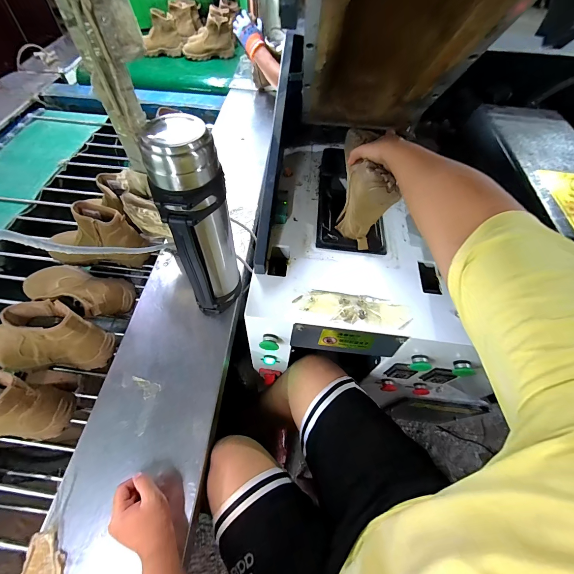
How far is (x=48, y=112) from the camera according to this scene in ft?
3.774

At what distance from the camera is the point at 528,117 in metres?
0.669

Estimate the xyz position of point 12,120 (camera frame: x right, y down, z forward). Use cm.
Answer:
(-109.3, -66.3, 105.2)

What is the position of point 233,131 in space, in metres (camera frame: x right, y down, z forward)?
(-0.209, -0.603, 1.057)

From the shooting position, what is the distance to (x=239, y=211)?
2.786 ft

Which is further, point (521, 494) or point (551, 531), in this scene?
point (521, 494)

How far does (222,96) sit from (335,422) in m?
1.373

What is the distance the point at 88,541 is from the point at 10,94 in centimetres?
161.3

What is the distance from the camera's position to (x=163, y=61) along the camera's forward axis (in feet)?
4.695

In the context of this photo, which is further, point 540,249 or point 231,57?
point 231,57

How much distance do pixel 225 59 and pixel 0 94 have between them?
1.016 metres

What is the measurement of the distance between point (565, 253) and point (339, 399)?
1.453 feet

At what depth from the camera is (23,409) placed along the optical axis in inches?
18.54

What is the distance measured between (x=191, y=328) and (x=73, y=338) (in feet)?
0.743

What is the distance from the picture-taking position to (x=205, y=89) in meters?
1.342

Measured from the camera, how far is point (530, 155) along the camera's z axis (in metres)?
0.578

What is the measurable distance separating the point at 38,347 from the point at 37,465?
0.894 meters

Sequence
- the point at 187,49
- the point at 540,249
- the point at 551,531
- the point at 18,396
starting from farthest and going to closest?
the point at 187,49 → the point at 18,396 → the point at 540,249 → the point at 551,531

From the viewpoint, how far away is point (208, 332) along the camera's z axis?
0.644 meters

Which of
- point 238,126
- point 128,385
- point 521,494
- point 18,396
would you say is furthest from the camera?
point 238,126

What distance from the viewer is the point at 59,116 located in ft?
3.760

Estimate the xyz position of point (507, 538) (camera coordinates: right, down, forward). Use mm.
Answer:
(140, 159, 187)

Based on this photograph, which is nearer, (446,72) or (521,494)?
(521,494)
